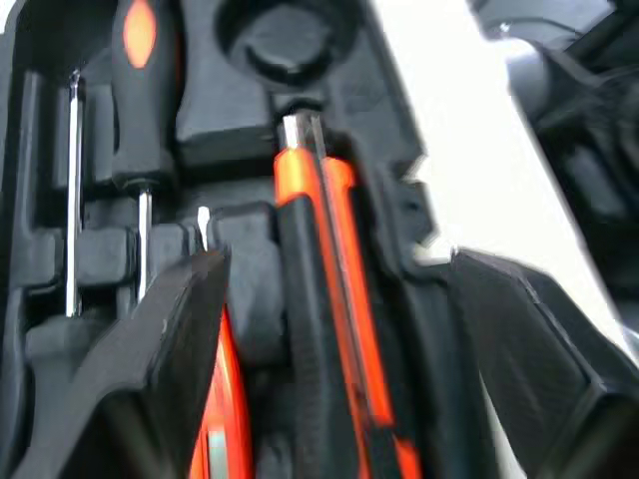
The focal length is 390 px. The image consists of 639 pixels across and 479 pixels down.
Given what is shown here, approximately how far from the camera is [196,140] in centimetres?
13.4

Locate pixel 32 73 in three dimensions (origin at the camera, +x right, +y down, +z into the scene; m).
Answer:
(-0.101, -0.058, 0.137)

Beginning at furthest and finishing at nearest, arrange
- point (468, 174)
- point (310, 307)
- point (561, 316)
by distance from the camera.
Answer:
point (468, 174) → point (310, 307) → point (561, 316)

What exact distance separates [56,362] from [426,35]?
218mm

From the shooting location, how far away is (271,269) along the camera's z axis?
4.82 inches

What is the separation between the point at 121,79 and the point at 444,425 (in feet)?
0.498

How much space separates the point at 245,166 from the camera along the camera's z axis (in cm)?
14.3

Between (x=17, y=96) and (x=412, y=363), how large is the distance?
0.514 ft

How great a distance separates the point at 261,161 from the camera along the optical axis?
0.142 meters

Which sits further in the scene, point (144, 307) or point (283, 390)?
point (283, 390)

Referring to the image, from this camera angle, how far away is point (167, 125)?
13.4 cm

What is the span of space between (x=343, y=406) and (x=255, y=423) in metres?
0.031

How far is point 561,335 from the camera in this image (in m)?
0.060

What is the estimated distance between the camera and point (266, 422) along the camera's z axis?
0.381 feet

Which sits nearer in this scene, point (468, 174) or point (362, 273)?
point (362, 273)

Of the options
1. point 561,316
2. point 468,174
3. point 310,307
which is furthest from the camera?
point 468,174

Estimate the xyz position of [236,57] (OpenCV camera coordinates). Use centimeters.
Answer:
(-3.2, -6.9, 14.9)

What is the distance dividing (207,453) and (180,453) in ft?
0.151

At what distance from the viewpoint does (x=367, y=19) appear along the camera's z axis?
14.5 centimetres

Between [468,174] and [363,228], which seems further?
[468,174]

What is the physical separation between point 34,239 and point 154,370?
9.5 cm

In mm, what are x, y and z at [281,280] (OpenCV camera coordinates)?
(-12, 13, 121)

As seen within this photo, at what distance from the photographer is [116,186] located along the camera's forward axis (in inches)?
5.24
